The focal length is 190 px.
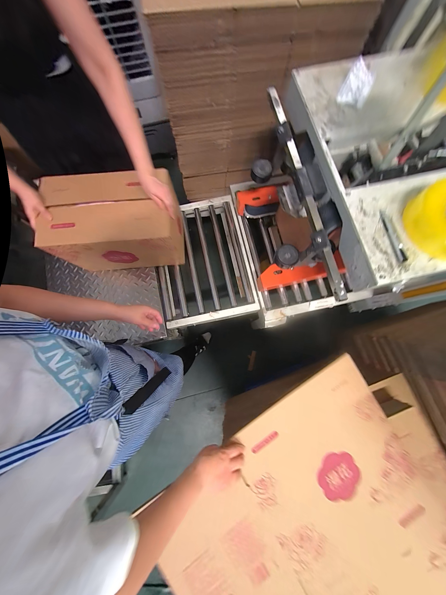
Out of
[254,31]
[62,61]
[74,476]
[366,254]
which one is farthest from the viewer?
[254,31]

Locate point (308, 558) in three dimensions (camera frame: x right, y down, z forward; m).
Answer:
(0.218, 0.665, 0.481)

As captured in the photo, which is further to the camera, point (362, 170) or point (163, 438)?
point (163, 438)

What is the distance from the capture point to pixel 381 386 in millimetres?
671

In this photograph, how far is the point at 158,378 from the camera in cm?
60.2

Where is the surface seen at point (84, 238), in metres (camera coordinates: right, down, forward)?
(-0.454, -0.193, 0.617)

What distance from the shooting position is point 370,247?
0.45m

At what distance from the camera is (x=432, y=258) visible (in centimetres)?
44.1

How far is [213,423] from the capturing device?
1188 millimetres

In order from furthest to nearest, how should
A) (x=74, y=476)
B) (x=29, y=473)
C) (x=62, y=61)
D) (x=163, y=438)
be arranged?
(x=163, y=438) → (x=62, y=61) → (x=74, y=476) → (x=29, y=473)

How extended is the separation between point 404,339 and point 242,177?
3.634 ft

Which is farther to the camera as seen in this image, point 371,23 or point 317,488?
point 371,23

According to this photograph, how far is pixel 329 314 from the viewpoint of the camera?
140.8 cm

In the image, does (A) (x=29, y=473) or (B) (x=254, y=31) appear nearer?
(A) (x=29, y=473)

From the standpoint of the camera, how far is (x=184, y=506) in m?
0.35

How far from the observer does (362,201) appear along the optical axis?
0.47m

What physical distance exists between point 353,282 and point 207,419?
116.8 centimetres

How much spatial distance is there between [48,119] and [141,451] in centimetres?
157.0

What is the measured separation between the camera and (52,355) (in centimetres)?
26.5

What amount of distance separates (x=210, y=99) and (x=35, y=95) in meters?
0.54

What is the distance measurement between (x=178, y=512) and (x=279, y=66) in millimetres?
1243

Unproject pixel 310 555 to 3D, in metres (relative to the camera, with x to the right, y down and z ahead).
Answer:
(0.223, 0.661, 0.484)

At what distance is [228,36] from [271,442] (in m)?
1.17
